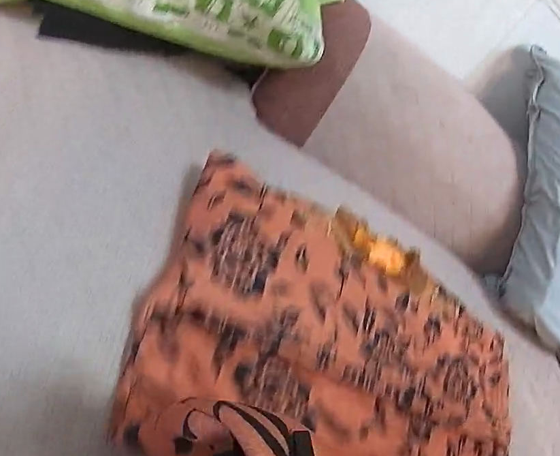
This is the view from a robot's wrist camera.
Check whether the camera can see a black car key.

Nope.

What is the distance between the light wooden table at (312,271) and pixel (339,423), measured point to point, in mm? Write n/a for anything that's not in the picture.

n/a

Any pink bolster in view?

Yep.

